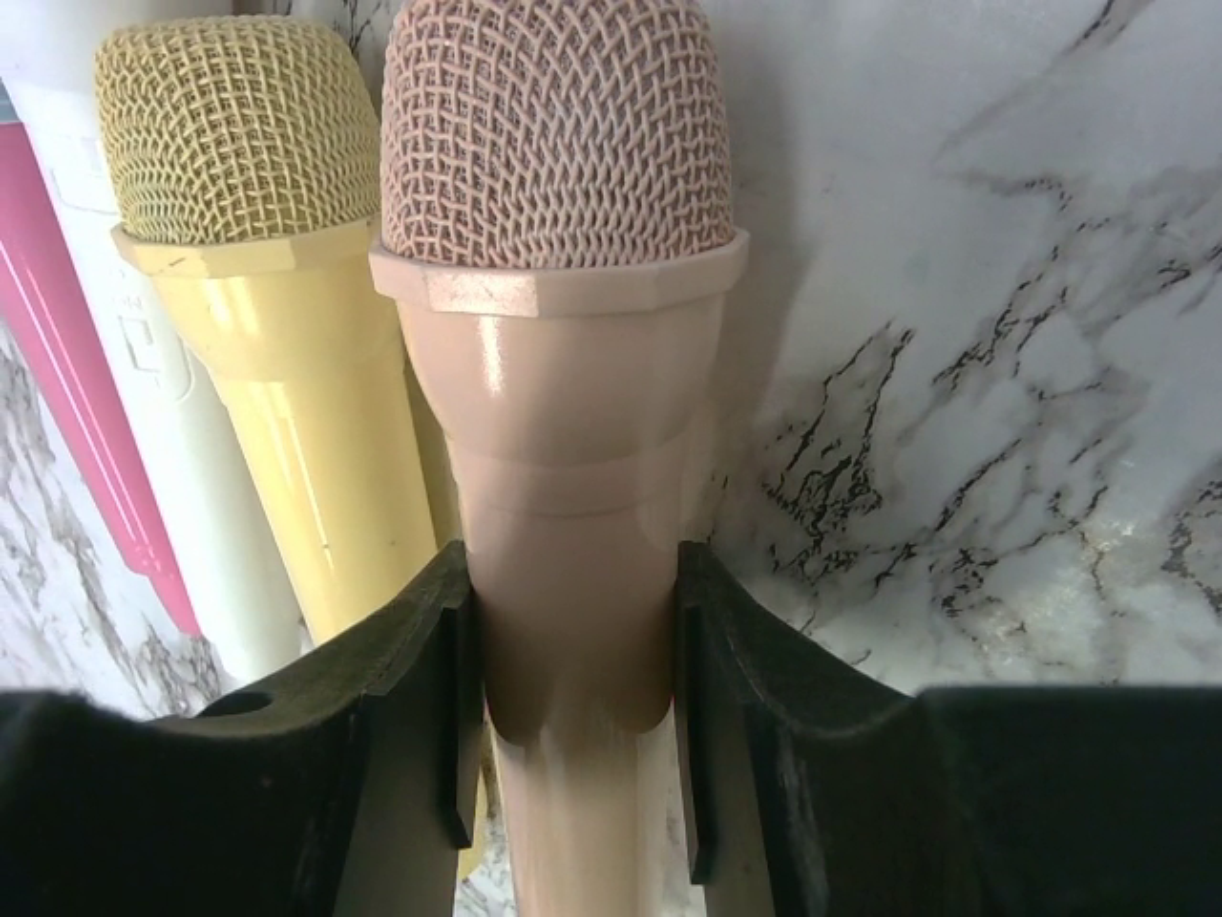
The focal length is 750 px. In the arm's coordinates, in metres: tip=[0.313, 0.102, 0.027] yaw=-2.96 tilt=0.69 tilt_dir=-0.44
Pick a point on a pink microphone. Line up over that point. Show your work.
Pink microphone: at (44, 306)
Where the gripper would land: (623, 529)
Offset right in the image ≈ -0.153 m
Offset up in the image ≈ 0.034 m
Image right, in the arm's axes = (cos(yaw), sin(yaw)) = (cos(-2.96), sin(-2.96)) = (-0.984, -0.181)
Image up, in the arm's axes = (-sin(yaw), cos(yaw)) = (0.181, -0.984)
Move = offset right × image right + offset up × image up = -0.153 × (-0.984, -0.181) + 0.034 × (0.181, -0.984) = (0.157, -0.006) m
New position = tip + move = (0.313, 0.102) + (0.157, -0.006) = (0.470, 0.096) m
Distance to move = √(0.157² + (-0.006)²) = 0.157 m
Lined up before moving (within 0.02 m)? 0.157 ≥ 0.02, so no
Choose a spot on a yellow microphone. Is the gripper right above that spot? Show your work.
Yellow microphone: at (239, 123)
Where the gripper would land: (623, 529)
Offset right in the image ≈ -0.041 m
Offset up in the image ≈ 0.081 m
Image right, in the arm's axes = (cos(yaw), sin(yaw)) = (cos(-2.96), sin(-2.96)) = (-0.984, -0.181)
Image up, in the arm's axes = (-sin(yaw), cos(yaw)) = (0.181, -0.984)
Move = offset right × image right + offset up × image up = -0.041 × (-0.984, -0.181) + 0.081 × (0.181, -0.984) = (0.055, -0.072) m
New position = tip + move = (0.313, 0.102) + (0.055, -0.072) = (0.368, 0.030) m
Distance to move = √(0.055² + (-0.072)²) = 0.091 m
Lined up (within 0.02 m)? 0.091 ≥ 0.02, so no
